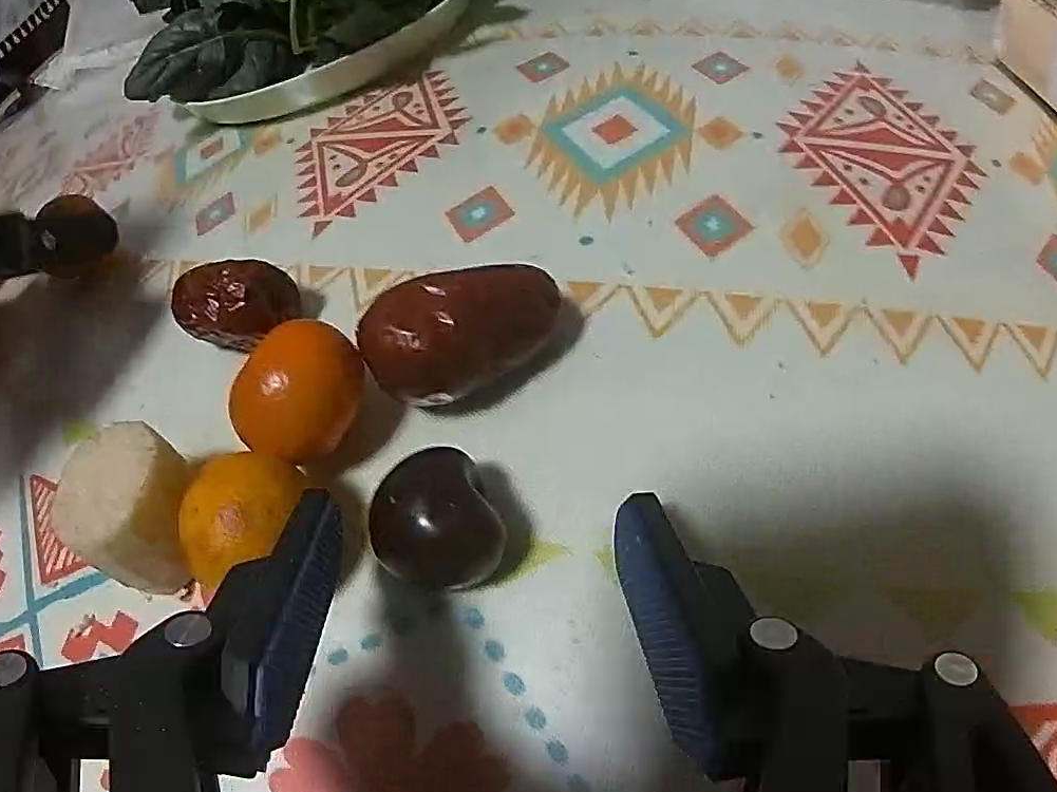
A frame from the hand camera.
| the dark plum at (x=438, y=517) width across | 1 inch |
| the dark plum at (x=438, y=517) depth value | 5 inches |
